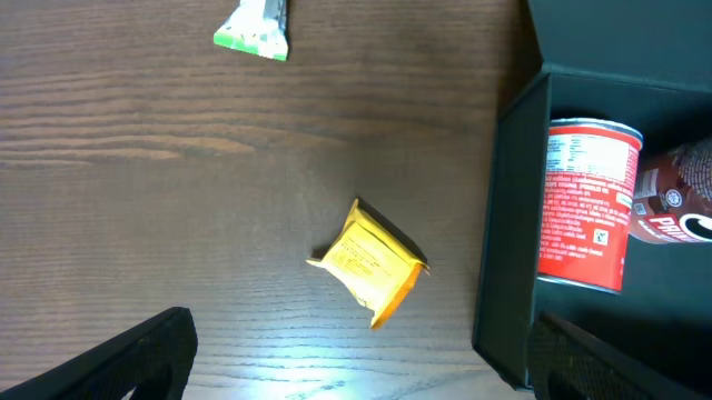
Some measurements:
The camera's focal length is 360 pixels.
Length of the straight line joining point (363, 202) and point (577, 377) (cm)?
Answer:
about 21.8 centimeters
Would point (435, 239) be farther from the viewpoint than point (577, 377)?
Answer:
yes
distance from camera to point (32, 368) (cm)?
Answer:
about 27.4 centimeters
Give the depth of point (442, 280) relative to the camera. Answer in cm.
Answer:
about 27.6 centimeters
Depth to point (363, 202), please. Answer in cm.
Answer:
about 28.5 centimeters
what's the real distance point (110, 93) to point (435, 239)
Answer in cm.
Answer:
about 29.5 centimeters
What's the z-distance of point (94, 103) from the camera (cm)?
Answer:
about 30.0 centimeters
